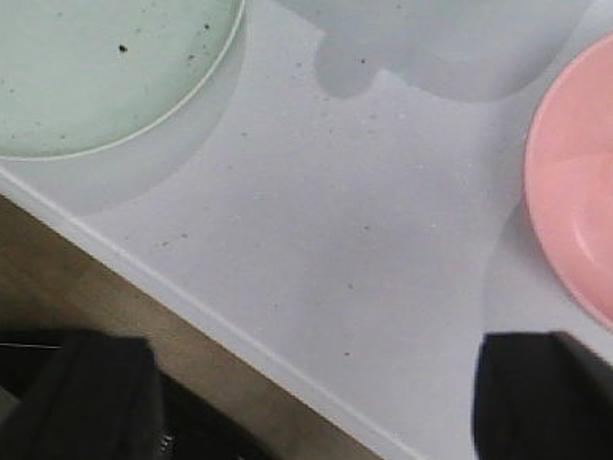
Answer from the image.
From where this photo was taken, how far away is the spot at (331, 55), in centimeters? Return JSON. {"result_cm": 36.2}
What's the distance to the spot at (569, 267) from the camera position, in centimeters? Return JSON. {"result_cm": 32.2}
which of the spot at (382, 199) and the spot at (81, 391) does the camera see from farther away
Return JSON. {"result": "spot at (382, 199)"}
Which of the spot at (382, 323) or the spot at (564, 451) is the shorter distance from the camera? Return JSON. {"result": "spot at (564, 451)"}
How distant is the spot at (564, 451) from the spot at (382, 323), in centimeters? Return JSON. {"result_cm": 25.1}
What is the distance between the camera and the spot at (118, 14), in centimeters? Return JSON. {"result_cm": 36.6}
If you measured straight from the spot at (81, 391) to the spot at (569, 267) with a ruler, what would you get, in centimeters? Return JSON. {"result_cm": 26.6}
